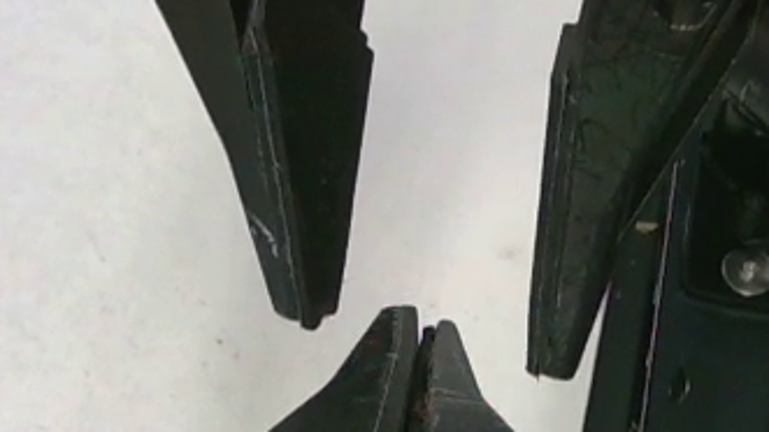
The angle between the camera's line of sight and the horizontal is 59 deg.
